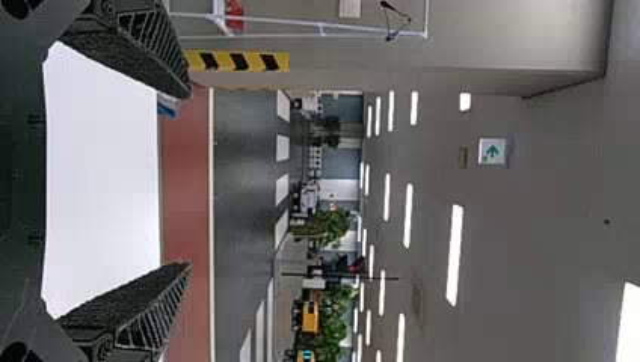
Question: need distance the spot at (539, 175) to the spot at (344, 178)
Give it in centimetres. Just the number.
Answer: 875.2

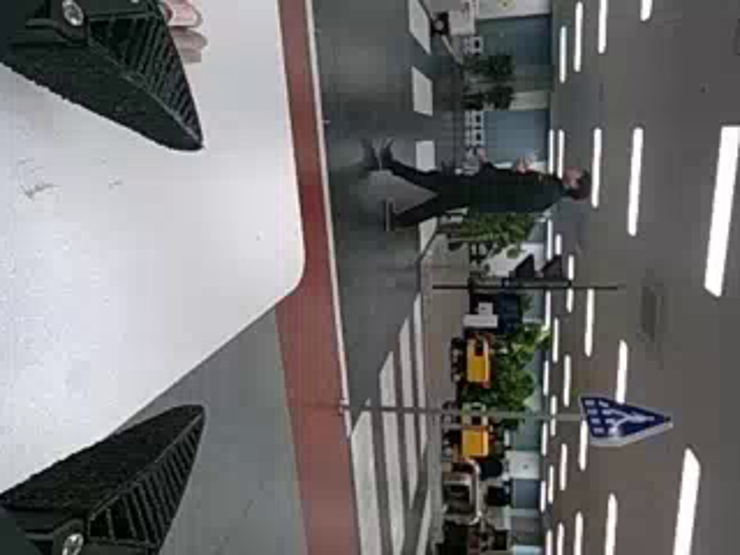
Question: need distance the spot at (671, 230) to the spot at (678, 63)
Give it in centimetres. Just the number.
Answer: 157.9

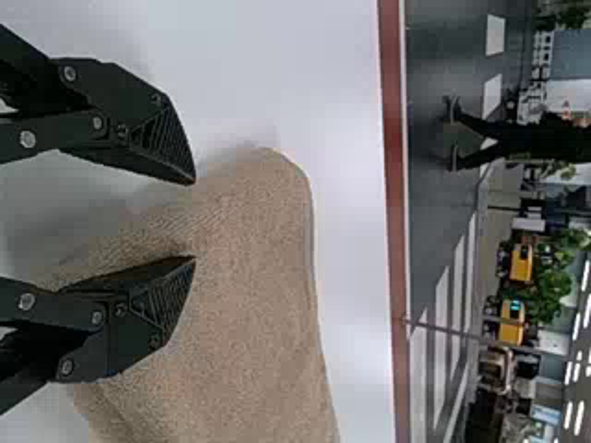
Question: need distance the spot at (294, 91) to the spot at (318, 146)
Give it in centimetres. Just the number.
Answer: 5.7

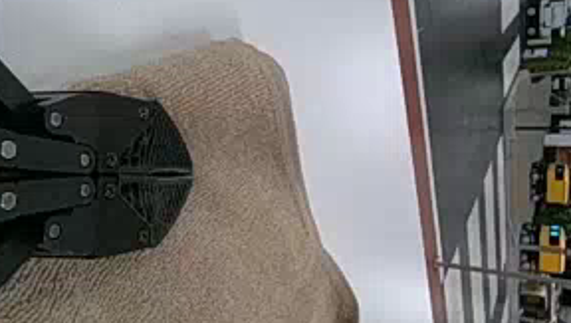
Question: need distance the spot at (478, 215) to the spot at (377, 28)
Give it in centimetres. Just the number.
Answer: 438.2

